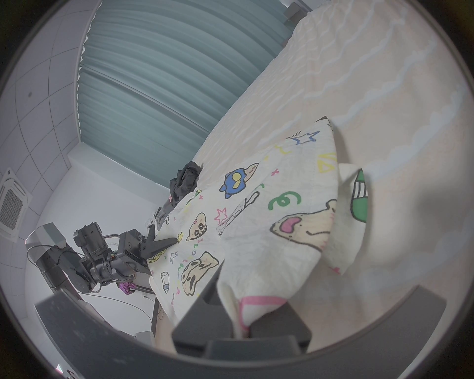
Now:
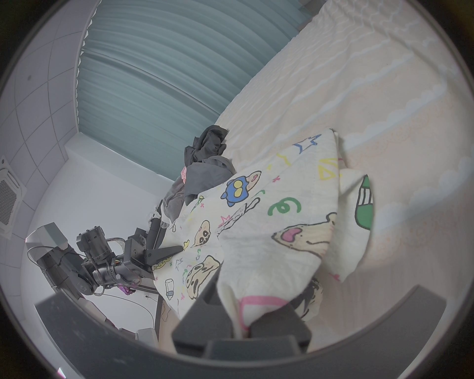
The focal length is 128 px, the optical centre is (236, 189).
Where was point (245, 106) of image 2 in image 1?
[215, 147]
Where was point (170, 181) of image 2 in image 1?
[167, 190]
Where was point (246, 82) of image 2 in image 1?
[232, 102]
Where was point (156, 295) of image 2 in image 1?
[154, 295]
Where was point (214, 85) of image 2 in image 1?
[204, 105]
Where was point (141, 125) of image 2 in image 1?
[139, 140]
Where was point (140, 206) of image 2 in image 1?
[140, 213]
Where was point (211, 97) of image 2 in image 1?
[201, 116]
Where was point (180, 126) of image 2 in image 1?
[174, 142]
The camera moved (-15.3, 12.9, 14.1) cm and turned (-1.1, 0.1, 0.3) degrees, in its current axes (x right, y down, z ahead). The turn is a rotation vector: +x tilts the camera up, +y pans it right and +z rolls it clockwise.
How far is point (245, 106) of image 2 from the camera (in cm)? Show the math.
Same point in image 1: (215, 147)
Lens distortion: too large to triangulate
Estimated depth ~ 50.7 cm
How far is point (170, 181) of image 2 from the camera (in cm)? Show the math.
Same point in image 1: (167, 190)
Lens distortion: too large to triangulate
Estimated depth ~ 237.0 cm
